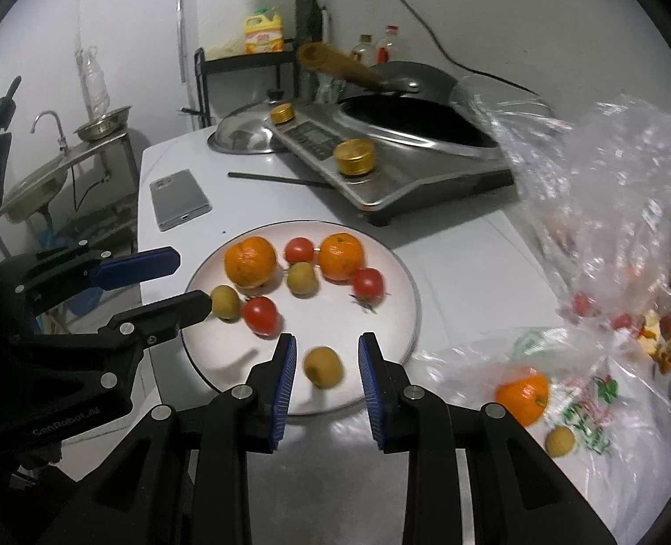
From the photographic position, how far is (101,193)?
3.564 feet

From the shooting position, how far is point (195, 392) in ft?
0.540

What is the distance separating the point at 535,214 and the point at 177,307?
14.78 inches

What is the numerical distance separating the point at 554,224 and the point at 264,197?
1.236 ft

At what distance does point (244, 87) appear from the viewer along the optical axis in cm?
92.3

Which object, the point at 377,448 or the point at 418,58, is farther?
the point at 418,58

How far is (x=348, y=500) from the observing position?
4.72 inches

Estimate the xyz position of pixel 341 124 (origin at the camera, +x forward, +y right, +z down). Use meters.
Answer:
(0.336, 0.009, -0.204)

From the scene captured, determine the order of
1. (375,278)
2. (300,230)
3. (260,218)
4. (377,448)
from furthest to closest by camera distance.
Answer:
(260,218) > (300,230) > (375,278) > (377,448)

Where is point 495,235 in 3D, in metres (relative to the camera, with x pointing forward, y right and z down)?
(0.309, 0.209, -0.047)

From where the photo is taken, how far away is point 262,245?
20.8 centimetres

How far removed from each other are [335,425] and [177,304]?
12.0 centimetres

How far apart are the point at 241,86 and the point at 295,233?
1.068 meters

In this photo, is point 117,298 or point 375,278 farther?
point 117,298

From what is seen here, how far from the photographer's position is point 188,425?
0.065m

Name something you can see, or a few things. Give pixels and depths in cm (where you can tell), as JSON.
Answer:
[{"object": "sink", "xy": [39, 183]}, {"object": "small yellow-brown fruit", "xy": [559, 441]}, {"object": "white plate", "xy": [331, 315], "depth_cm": 21.2}]

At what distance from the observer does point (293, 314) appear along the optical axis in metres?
0.210

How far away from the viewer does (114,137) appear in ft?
2.170
